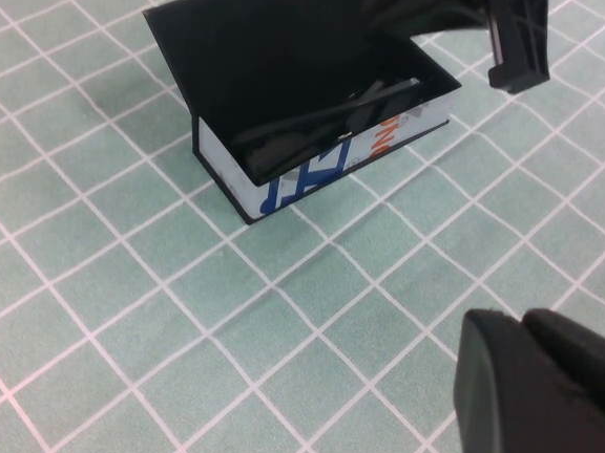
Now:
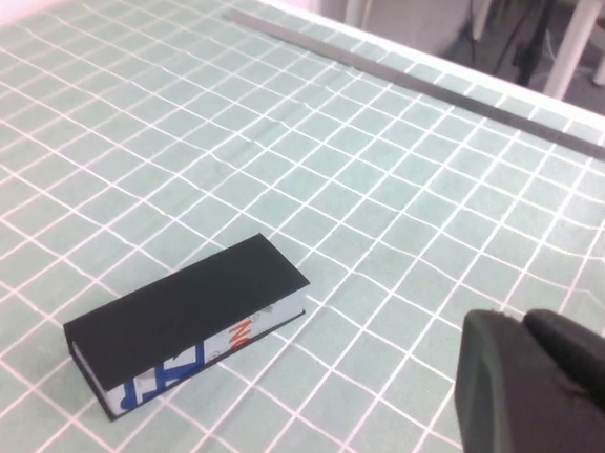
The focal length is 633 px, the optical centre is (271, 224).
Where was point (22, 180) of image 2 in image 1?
out of view
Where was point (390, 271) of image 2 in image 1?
[558, 107]
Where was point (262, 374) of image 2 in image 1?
[393, 192]
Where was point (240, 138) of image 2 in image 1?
out of view
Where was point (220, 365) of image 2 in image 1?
[350, 176]
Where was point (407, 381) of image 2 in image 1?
[559, 229]
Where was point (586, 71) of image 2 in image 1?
out of view
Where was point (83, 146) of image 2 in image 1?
out of view
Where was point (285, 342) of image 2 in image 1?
[422, 162]
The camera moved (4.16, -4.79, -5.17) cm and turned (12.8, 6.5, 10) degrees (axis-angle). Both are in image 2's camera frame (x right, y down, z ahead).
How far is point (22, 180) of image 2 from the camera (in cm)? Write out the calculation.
Same point in image 1: out of view, so can't triangulate
Estimated depth ≈ 59.7 cm
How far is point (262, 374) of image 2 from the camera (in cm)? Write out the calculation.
Same point in image 1: (393, 192)
Lens distortion: small
With the camera's turn undone = (393, 192) rotated by (-12.8, -6.5, -10) degrees = (326, 319)
Shift in x = 326 - 262 = 64 px
Pixels from centre = 326 - 271 = 55 px
Depth = (focal length · move right - pixels from centre · move ahead) / shift = (633 · 4.16 - 55 · (-5.17)) / 64 = (2633.28 - (-284.35)) / 64 = 2917.63 / 64 = 45.6 cm
